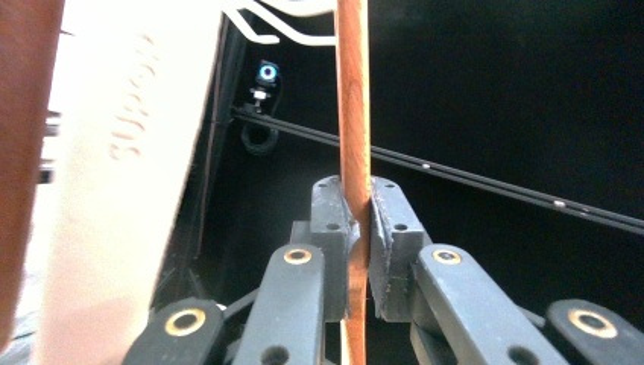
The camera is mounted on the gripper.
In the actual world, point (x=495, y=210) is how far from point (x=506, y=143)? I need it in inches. About 8.5 in apart.
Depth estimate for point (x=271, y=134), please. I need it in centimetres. It's 140.9 cm away.
